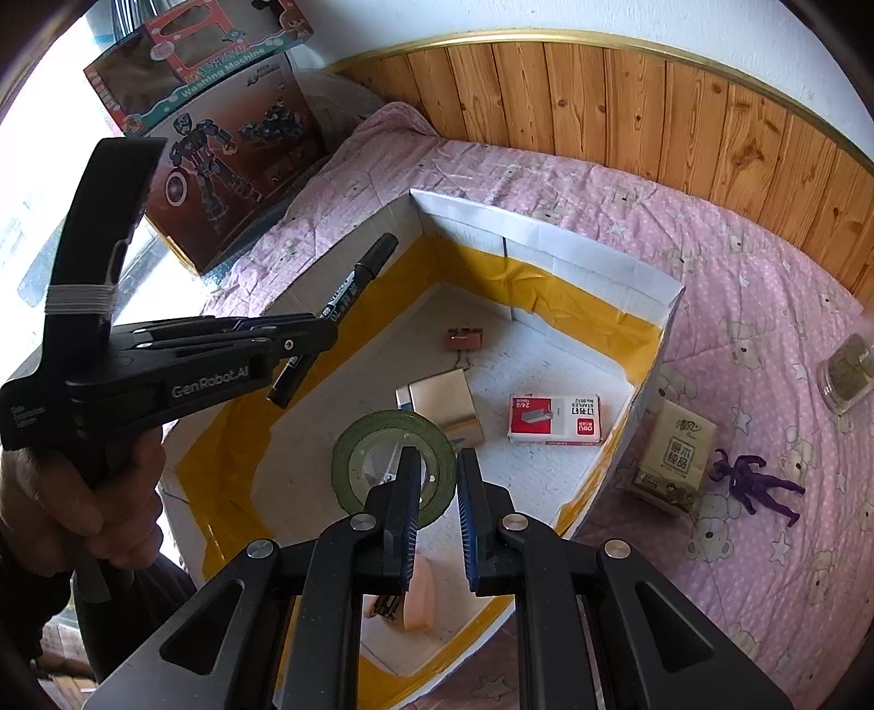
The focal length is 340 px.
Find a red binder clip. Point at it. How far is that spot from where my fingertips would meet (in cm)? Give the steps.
Where the fingertips would meet: pixel (439, 462), depth ≈ 12.9 cm
Red binder clip: pixel (465, 339), depth ≈ 29.5 cm
Ahead = object depth − fingertip depth = 29.5 − 12.9 = 16.6 cm
Right of the fingertips ≈ 2.4 cm
Down from the fingertips ≈ -6.3 cm
Total distance = √(ahead² + right² + down²) = √(16.6² + 2.4² + (-6.3)²) = 17.9 cm
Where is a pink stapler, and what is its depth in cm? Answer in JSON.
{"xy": [418, 596], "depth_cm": 18.3}
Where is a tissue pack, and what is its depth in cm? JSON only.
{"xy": [675, 456], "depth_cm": 18.6}
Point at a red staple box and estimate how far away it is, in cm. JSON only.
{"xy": [555, 418], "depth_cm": 23.3}
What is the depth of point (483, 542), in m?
0.072
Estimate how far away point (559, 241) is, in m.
0.190
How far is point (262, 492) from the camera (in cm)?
26.9
